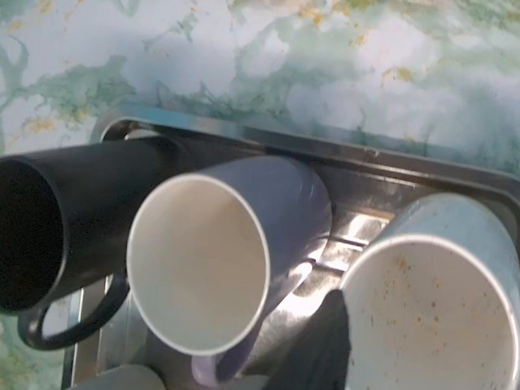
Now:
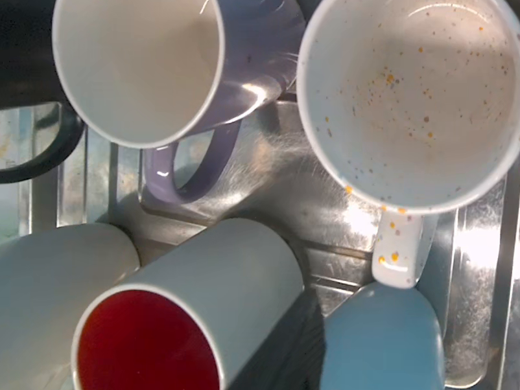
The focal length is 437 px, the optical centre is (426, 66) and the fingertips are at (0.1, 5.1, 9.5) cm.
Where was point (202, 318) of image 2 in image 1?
out of view
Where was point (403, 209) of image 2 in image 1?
out of view
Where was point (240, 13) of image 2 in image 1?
[280, 216]
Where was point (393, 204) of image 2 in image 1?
out of view
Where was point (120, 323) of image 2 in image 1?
out of view
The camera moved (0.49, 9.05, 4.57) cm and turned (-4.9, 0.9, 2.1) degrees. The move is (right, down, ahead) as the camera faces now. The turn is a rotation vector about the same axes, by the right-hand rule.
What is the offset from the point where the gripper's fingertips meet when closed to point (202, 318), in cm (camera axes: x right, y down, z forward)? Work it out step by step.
Match in image 1: out of view, so can't triangulate
Depth by eye ≈ 19.3 cm
Right of the camera ≈ -10.0 cm
Down from the camera ≈ 10.5 cm
Offset = (right, down, depth) − fingertips = (-10.0, 10.5, 19.3) − (0.1, 5.1, 9.5) = (-10.1, 5.4, 9.8) cm
Between the fingers? no
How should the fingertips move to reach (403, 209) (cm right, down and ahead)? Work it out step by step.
Match in image 1: out of view, so can't triangulate
Depth by eye ≈ 16.2 cm
Right of the camera ≈ -0.9 cm
Down from the camera ≈ 5.0 cm
Offset = (right, down, depth) − fingertips = (-0.9, 5.0, 16.2) − (0.1, 5.1, 9.5) = (-1.0, -0.1, 6.7) cm
Between the fingers? no
